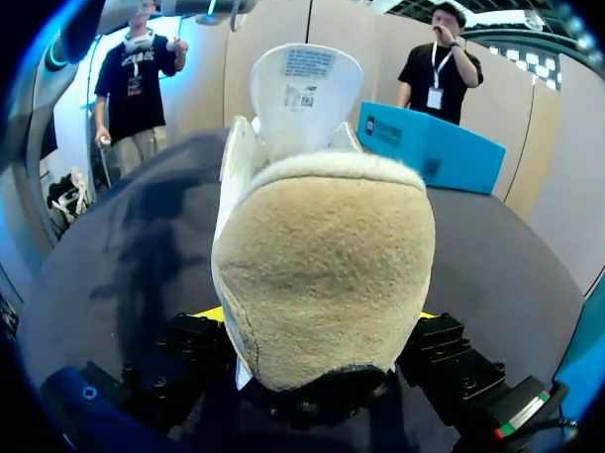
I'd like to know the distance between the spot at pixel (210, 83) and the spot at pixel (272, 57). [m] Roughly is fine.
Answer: ~2.0 m
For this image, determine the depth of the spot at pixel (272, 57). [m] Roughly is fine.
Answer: ~0.1 m
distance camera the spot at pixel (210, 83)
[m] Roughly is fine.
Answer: ~1.4 m
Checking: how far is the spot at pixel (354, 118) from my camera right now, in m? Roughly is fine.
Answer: ~1.5 m
